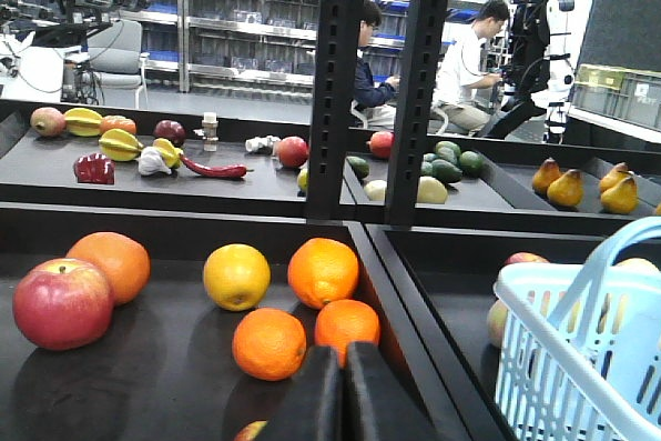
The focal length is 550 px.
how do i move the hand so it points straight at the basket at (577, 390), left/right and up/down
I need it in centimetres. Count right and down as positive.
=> [+17.8, +17.8]
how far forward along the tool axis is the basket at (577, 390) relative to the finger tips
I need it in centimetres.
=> 23.4
